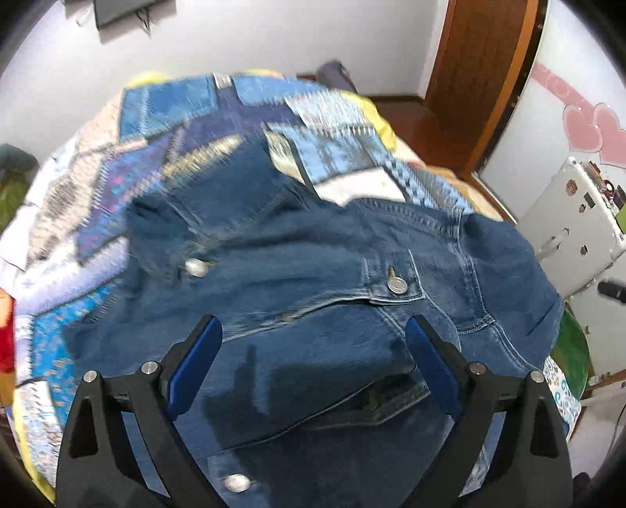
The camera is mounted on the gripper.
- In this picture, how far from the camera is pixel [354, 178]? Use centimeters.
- It's 26.7 cm away.
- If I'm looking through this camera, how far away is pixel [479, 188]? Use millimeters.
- I'd say 1048 mm.
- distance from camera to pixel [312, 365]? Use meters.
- About 0.154 m.
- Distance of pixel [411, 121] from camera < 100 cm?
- No
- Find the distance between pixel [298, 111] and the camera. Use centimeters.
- Pixel [298, 111] sits about 38.2 cm away.
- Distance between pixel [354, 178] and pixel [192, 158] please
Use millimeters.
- I'd say 200 mm.
